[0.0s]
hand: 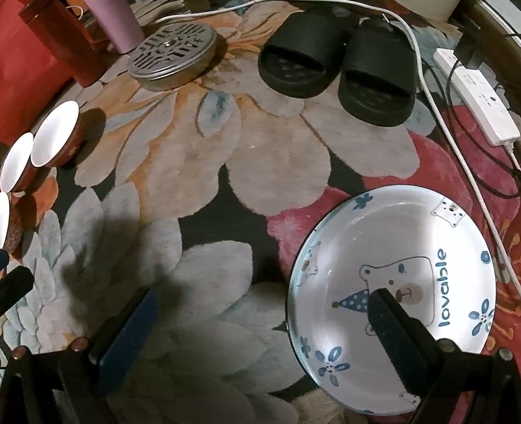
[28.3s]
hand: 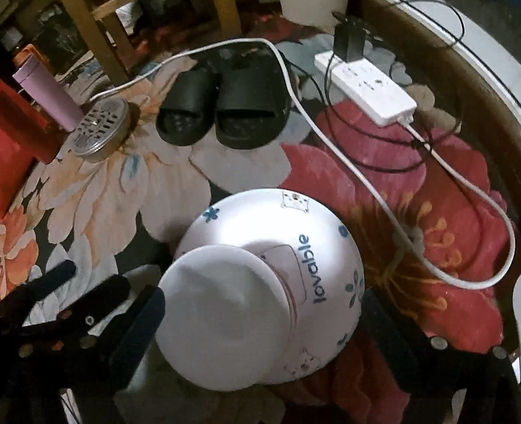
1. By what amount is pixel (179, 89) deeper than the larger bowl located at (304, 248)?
9.9 centimetres.
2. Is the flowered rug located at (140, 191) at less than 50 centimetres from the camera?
Yes.
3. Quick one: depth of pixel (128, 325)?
7.4 centimetres.
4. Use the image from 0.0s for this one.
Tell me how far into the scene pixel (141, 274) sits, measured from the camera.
23.7 centimetres.
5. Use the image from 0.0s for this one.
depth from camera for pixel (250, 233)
23.9 centimetres.
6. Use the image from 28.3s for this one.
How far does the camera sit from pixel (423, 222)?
27.4 centimetres.
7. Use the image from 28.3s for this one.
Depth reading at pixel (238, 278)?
18.2 centimetres.
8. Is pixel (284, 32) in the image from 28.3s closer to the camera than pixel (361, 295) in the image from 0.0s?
No.
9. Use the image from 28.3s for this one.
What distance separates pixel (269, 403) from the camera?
21.8 centimetres.
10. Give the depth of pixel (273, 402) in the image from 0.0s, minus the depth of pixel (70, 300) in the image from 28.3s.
-10.4 centimetres.
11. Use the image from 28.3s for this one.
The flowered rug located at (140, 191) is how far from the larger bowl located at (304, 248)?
25.2 centimetres.
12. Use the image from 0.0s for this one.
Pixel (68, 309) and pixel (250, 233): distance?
25.8 centimetres.
